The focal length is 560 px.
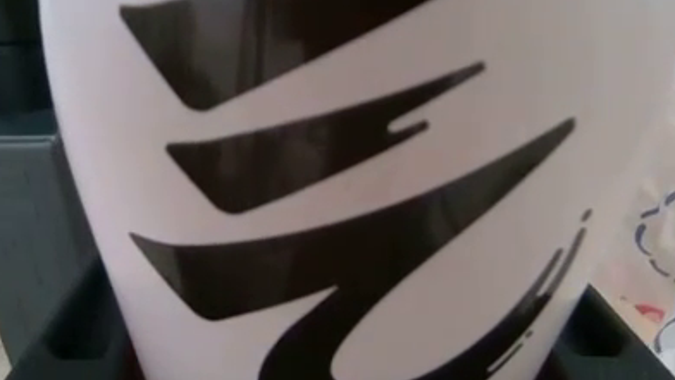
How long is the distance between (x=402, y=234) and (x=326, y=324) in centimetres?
1.4

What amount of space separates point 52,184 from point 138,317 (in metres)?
0.092

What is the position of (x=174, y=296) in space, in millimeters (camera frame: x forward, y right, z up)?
(66, -20, -13)

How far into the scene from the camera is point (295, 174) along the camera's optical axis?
5.5cm

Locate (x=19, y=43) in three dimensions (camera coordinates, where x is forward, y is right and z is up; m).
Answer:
(0.145, -0.085, 0.040)

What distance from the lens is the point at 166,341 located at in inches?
2.82

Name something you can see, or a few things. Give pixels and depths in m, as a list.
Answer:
- dark green bottle [0, 203]: 0.148 m

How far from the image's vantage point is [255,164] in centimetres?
5.5

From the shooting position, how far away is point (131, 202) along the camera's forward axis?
6.1cm

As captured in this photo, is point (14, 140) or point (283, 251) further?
point (14, 140)

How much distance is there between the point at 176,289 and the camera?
6.5 centimetres

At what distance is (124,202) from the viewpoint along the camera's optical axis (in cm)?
6.1

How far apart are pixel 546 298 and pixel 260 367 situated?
0.115 feet

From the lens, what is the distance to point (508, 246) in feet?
0.204

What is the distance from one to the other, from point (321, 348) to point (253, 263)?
1.4 cm

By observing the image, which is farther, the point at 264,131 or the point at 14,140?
the point at 14,140

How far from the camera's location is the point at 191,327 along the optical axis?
0.068 metres
